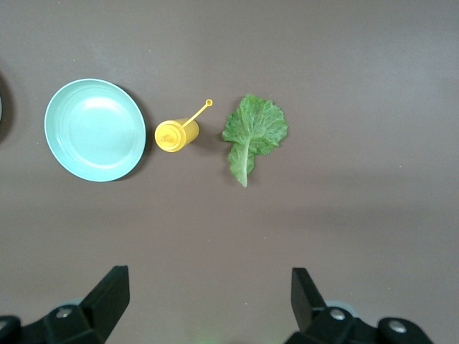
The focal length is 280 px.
In a Ken Burns effect going from the yellow squeeze bottle at (x=174, y=134) to the green lettuce leaf, does the view drift right or left?
Right
Would shifting the yellow squeeze bottle at (x=174, y=134) to the left, in the camera's view, reduce its clearance from the green lettuce leaf?
No
